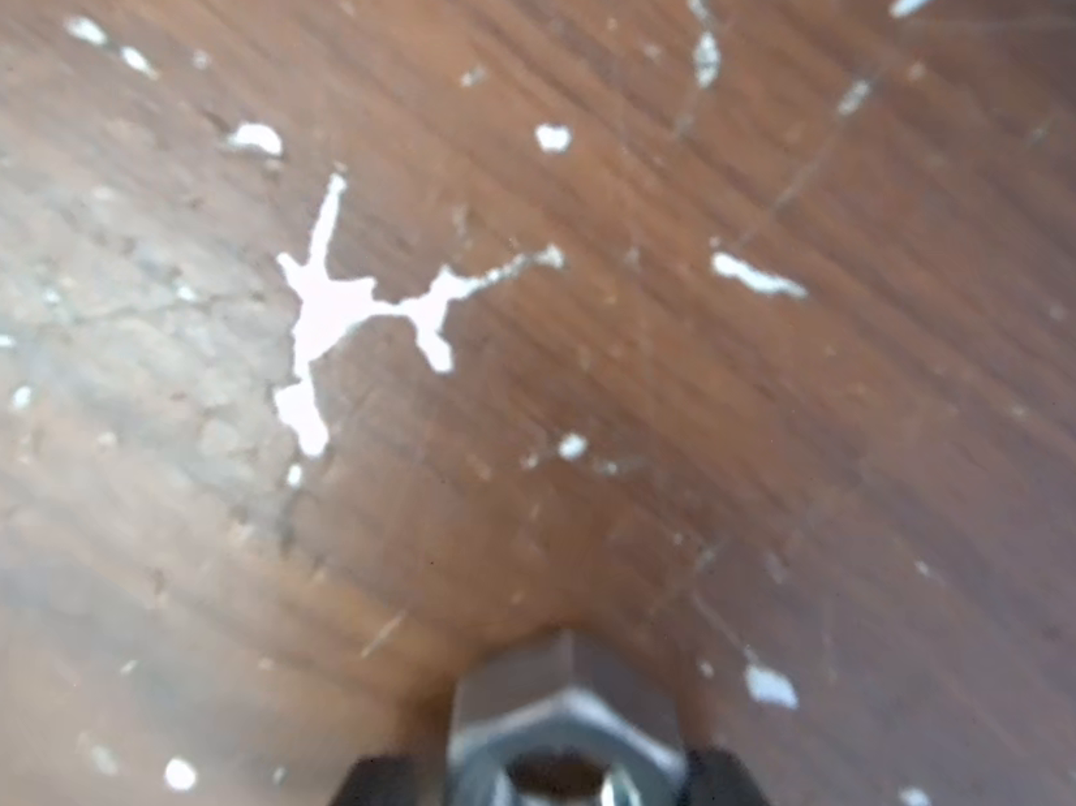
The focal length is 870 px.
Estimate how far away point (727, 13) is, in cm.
8.1
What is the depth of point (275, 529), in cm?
9.3
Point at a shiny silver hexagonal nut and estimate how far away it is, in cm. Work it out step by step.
Position in the image: (566, 737)
Edges: (447, 765), (681, 790)
Apparent span = sqrt((681 - 447)^2 + (790 - 765)^2) = 235 px
Real span: about 2.4 cm
Depth = focal length * real span / apparent span = 870 * 2.4 / 235 = 8.9 cm
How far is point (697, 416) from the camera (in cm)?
8.9
